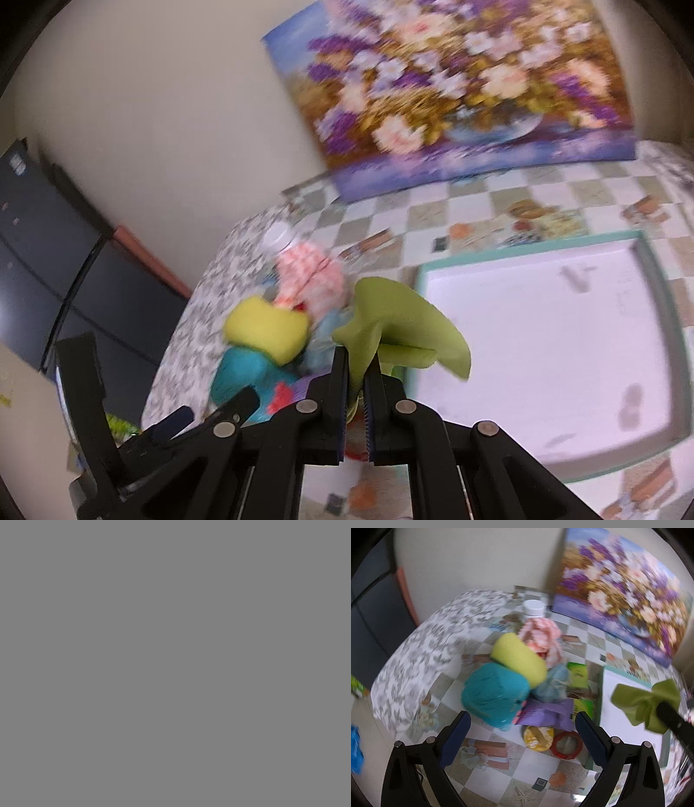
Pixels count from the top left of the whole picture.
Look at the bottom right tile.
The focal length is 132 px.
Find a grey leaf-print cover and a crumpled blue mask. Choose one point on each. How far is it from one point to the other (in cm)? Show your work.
Grey leaf-print cover: at (426, 648), depth ~ 32.8 cm
Crumpled blue mask: at (552, 685), depth ~ 22.4 cm
Gap across the image ~ 36.9 cm
Depth gap = 32.8 - 22.4 = 10.4 cm
Distance = sqrt(gap across the image**2 + depth gap**2) = sqrt(36.9**2 + 10.4**2) = 38.3 cm
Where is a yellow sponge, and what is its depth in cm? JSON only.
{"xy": [520, 661], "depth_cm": 19.3}
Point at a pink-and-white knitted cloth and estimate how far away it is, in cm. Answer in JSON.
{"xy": [542, 635], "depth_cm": 24.5}
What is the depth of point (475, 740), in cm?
20.7
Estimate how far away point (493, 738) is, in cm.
21.1
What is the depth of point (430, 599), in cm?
73.3
